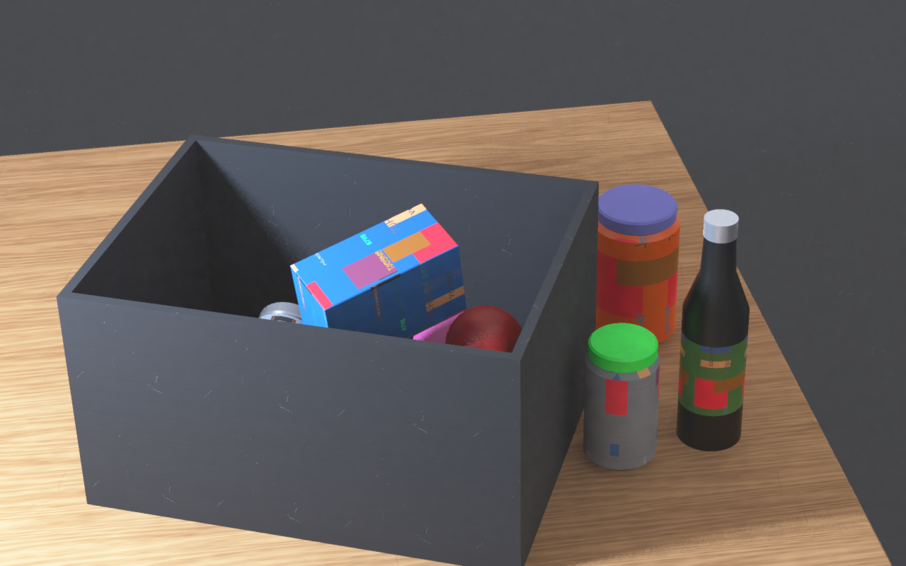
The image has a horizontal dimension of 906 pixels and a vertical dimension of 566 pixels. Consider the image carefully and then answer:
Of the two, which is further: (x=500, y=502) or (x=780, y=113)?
(x=780, y=113)

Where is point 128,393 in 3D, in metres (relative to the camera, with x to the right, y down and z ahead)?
(-0.277, 0.095, 1.700)

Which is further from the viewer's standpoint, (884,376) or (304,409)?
(884,376)

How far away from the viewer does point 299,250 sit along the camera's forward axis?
76.19 inches

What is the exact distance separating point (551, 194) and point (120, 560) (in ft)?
1.663

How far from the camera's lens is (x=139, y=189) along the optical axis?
227.2 cm

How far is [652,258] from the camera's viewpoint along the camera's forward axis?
1.916 metres

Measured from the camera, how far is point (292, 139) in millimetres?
2371

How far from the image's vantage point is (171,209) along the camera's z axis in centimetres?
186.4

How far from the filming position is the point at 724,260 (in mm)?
1739

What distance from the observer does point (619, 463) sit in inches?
70.72

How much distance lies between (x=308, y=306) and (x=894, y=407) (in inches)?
67.57

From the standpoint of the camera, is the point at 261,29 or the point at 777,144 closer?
the point at 777,144

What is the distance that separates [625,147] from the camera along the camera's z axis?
2.336 m

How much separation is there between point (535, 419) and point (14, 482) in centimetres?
49.6

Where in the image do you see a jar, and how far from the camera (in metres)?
(621, 397), 1.757 metres

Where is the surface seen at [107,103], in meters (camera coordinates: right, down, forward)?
(-0.721, -0.374, 4.149)

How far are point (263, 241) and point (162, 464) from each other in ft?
0.972
